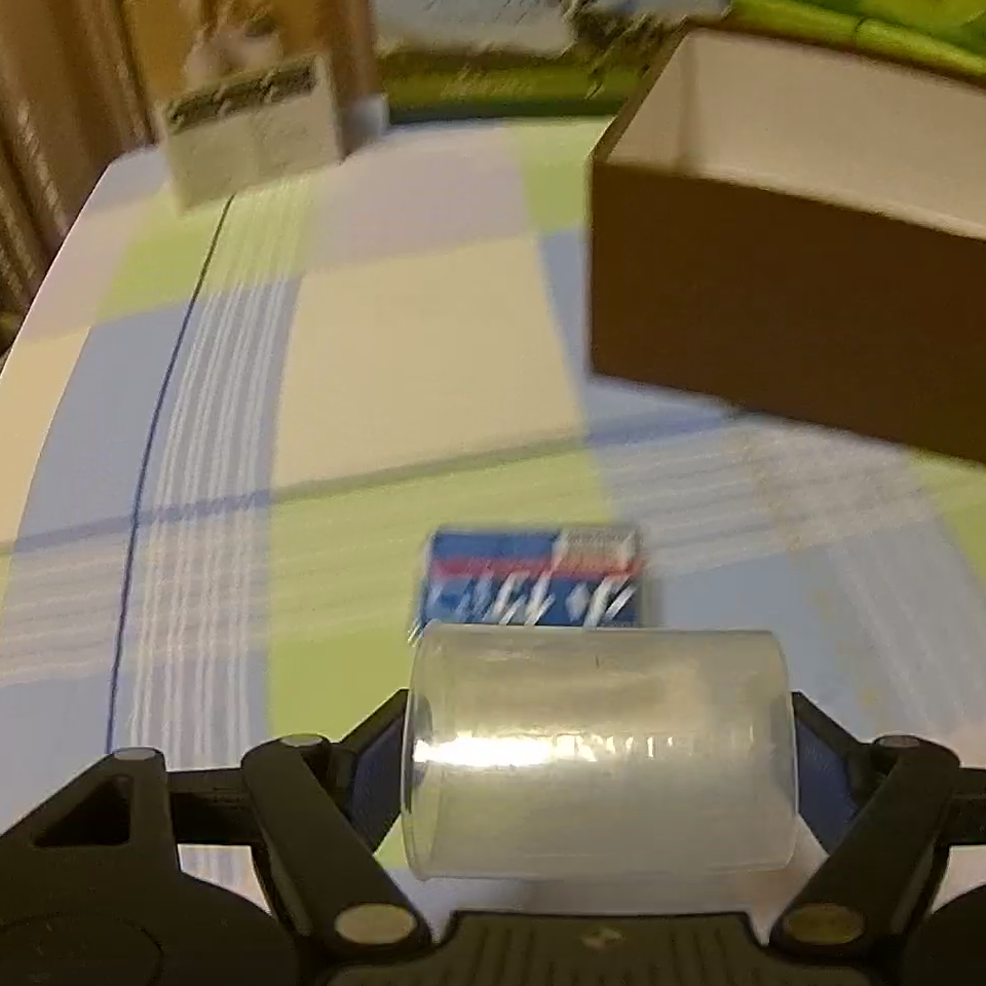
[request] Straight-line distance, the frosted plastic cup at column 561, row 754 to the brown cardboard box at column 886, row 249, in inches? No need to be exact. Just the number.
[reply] 9
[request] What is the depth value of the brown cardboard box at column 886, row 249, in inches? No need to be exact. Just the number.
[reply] 10
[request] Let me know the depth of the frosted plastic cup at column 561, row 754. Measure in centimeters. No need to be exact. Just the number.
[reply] 12
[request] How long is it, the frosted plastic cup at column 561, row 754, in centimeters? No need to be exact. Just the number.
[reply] 7
